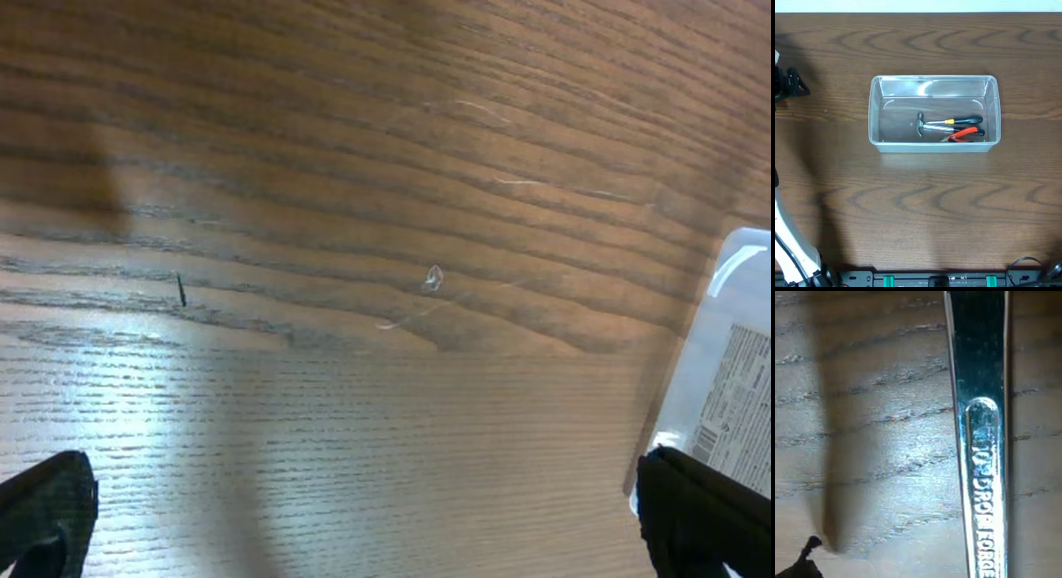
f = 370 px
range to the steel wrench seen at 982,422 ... 7 centimeters
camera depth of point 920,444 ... 8 centimeters
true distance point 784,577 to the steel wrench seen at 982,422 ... 6 centimeters
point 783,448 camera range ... 9 centimeters
